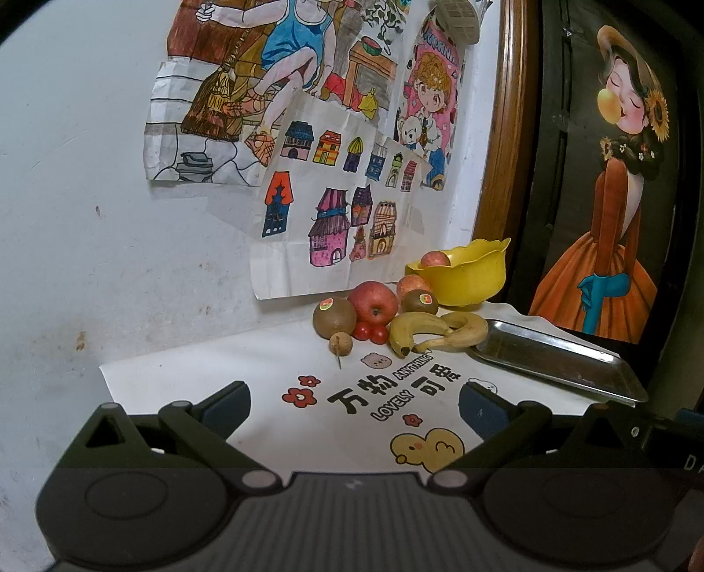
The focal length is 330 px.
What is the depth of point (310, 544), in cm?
4.2
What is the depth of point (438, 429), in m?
0.282
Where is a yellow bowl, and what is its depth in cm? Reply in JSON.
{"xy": [475, 275], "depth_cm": 57.1}
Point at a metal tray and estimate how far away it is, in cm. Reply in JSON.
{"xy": [524, 350], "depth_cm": 49.4}
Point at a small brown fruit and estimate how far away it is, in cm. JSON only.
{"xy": [419, 300], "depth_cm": 53.3}
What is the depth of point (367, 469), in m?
0.223
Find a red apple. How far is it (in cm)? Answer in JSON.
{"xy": [375, 302], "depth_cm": 44.9}
